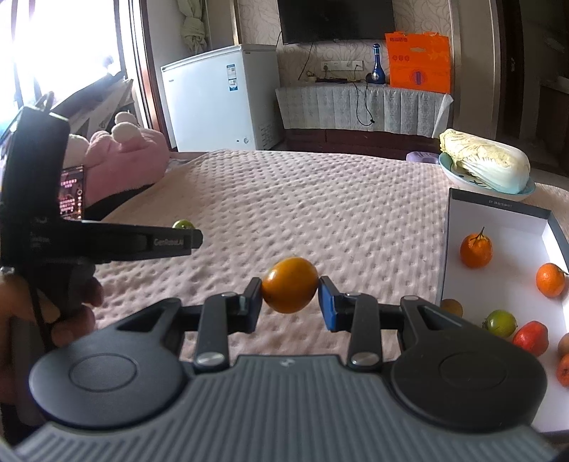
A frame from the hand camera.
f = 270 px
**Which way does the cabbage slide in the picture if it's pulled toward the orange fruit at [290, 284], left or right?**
Left.

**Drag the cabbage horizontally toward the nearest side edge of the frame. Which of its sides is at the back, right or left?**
Left.

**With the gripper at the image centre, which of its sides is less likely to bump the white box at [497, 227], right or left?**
Left.

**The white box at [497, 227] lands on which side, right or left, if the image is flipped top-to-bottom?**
Right.

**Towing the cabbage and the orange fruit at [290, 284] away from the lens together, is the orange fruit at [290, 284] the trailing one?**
Yes.

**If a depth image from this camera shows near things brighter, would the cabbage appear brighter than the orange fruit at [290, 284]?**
No.

